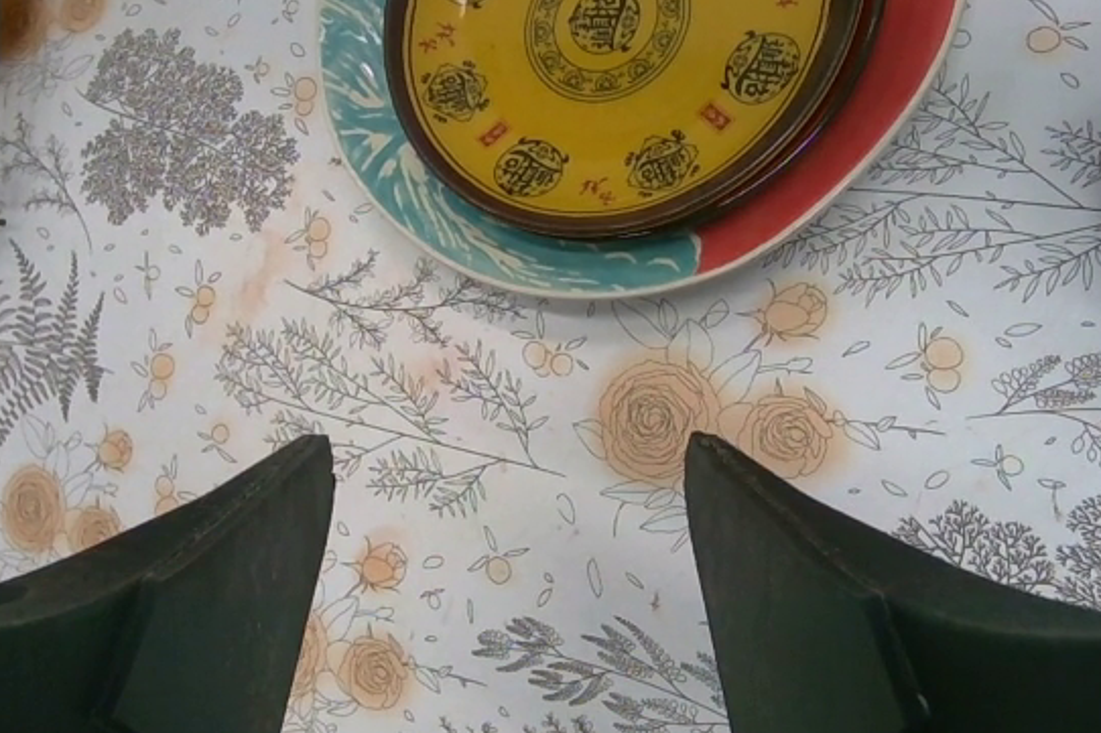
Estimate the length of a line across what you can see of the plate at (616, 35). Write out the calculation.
True size ≈ 14.6 cm
Opposite edges: (386, 45), (848, 45)
Size in pixels = 848 − 386 = 462 px
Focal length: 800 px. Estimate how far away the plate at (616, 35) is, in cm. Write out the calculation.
Depth = focal length × true size ÷ size in pixels = 800 × 14.6 ÷ 462 = 25.3 cm
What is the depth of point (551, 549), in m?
0.274
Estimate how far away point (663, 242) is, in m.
0.247
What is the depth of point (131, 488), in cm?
34.2
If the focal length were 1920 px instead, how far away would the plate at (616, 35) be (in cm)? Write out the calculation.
Depth = focal length × true size ÷ size in pixels = 1920 × 14.6 ÷ 462 = 60.7 cm
